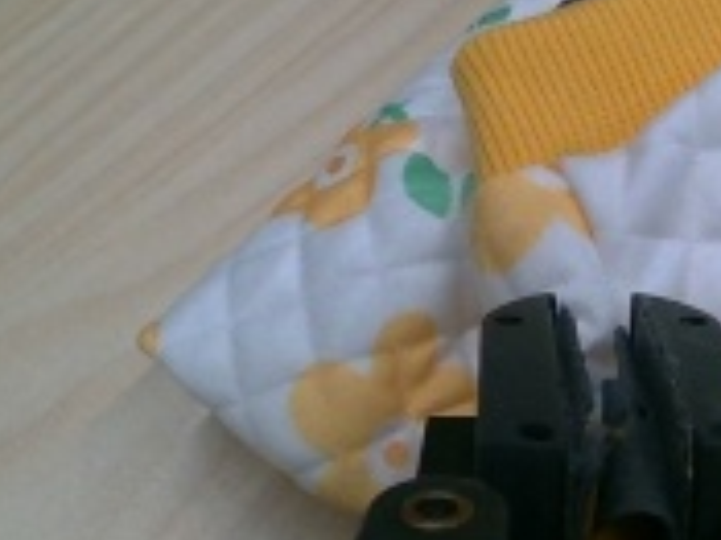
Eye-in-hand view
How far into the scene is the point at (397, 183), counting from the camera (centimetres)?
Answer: Maybe 13 cm.
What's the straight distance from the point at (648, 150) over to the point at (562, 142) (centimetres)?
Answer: 1 cm or so.
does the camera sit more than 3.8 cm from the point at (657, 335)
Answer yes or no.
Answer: yes
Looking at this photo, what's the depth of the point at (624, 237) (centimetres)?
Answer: 10 cm, roughly.
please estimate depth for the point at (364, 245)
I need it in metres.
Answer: That's 0.12 m.
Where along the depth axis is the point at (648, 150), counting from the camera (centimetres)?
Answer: Somewhere near 10 cm.
